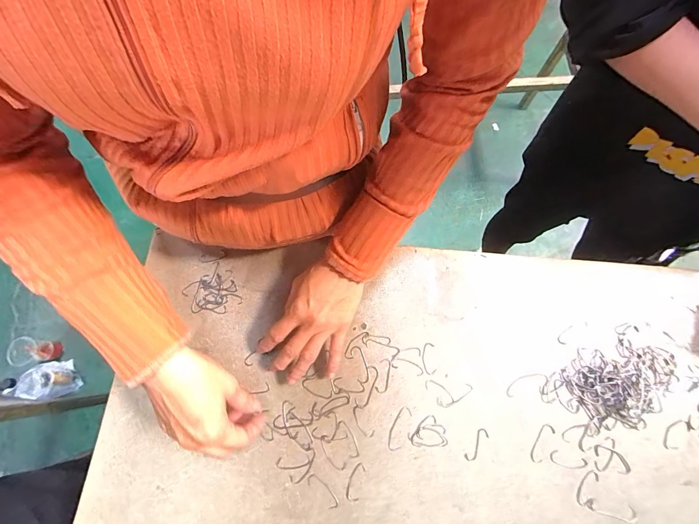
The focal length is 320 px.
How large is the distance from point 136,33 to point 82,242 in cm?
18.6

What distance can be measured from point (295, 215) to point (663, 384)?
1.509ft

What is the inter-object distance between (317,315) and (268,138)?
185 millimetres

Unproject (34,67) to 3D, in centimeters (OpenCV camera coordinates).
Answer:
(-13.8, -8.5, 14.0)

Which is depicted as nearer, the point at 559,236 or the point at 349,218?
the point at 349,218

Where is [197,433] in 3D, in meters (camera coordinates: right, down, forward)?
(-0.127, 0.144, 0.269)

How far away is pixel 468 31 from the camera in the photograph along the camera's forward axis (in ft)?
0.700

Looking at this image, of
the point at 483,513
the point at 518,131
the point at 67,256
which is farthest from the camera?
the point at 518,131

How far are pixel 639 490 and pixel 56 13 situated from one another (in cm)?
58.7

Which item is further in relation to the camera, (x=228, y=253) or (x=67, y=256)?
(x=228, y=253)

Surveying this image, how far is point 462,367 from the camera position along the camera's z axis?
0.379 meters

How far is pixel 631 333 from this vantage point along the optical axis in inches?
15.27

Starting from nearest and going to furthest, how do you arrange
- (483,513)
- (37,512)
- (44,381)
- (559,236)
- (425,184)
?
(425,184) < (483,513) < (37,512) < (44,381) < (559,236)

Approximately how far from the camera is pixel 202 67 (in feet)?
0.485

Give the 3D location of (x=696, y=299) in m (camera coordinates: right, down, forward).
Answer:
(0.432, 0.046, 0.401)

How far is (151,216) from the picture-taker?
13.41 inches

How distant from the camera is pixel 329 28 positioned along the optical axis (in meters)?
0.148

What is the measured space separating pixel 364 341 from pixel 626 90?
0.431 metres

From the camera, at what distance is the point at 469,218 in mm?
1357

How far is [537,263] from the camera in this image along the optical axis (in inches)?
16.36

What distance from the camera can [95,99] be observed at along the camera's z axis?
0.507ft

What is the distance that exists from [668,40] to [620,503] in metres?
0.482

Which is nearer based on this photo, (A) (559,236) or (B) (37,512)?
(B) (37,512)
